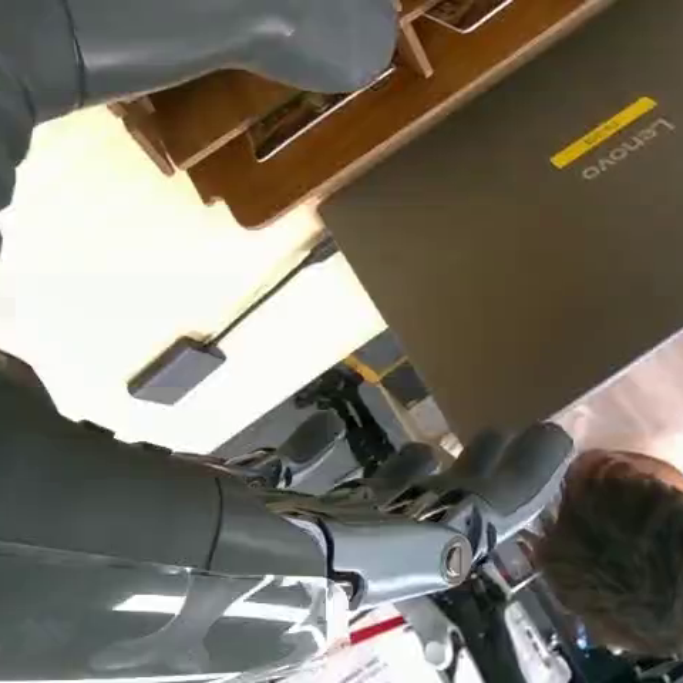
> Which would the camera see as farther away: the sensor or the tray?
the sensor
> What's the biggest dimension of the sensor?
about 73 mm
